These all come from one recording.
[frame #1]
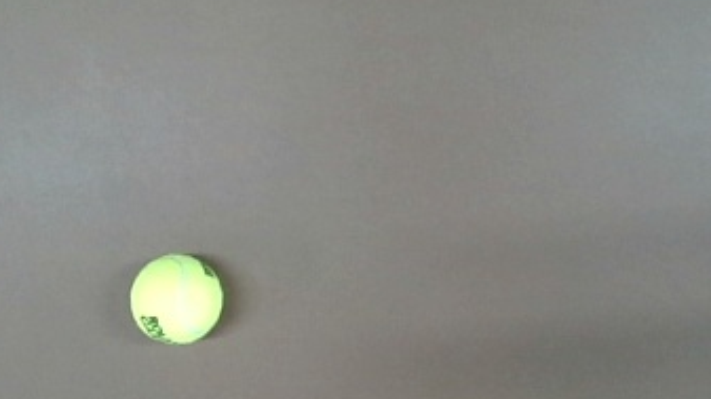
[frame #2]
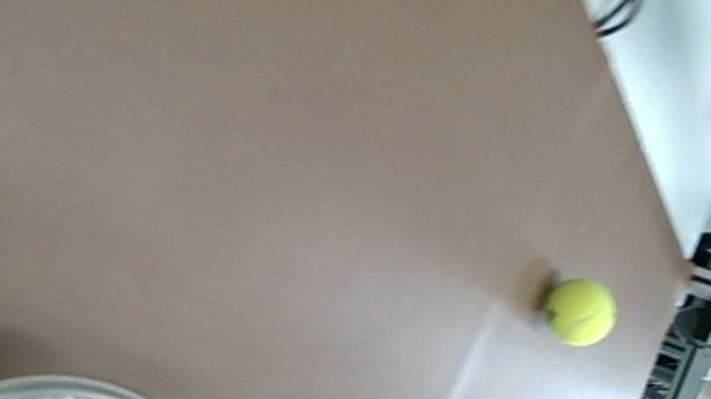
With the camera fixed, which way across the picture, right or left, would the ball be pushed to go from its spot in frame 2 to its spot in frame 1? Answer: left
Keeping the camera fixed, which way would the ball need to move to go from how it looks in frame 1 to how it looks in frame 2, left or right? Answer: right
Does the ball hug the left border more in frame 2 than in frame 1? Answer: no
